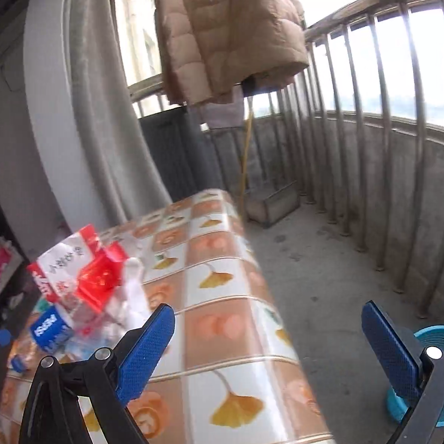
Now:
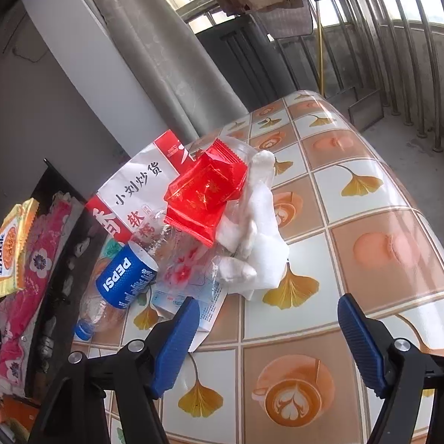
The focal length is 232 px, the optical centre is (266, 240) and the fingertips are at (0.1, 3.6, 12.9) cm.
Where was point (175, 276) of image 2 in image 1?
[82, 332]
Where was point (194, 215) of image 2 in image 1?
[94, 292]
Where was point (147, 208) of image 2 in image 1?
[71, 280]
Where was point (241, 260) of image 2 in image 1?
[120, 326]
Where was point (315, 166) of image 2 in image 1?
[191, 263]
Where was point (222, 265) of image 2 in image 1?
[109, 328]
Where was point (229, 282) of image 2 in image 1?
[111, 339]
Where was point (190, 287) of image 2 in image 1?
[90, 340]
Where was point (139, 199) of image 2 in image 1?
[66, 272]
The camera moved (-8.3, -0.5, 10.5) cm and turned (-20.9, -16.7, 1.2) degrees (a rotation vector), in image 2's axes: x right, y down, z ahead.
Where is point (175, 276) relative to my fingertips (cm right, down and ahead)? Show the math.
Match in image 1: (82, 332)
Lens distortion: too large to triangulate
Estimated depth: about 21.6 cm
Right of the camera: about -9.1 cm
Down from the camera: about 3.5 cm
From the fingertips = (right, down, depth) - fingertips = (-9.1, 3.5, 21.6) - (0.1, 3.6, 12.9) = (-9.2, -0.1, 8.7) cm
Between the fingers? no
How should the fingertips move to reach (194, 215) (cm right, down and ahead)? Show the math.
Match in image 1: (94, 292)
Lens distortion: too large to triangulate
Estimated depth: about 18.3 cm
Right of the camera: about -5.9 cm
Down from the camera: about -2.1 cm
From the fingertips = (right, down, depth) - fingertips = (-5.9, -2.1, 18.3) - (0.1, 3.6, 12.9) = (-6.0, -5.7, 5.4) cm
Between the fingers? no
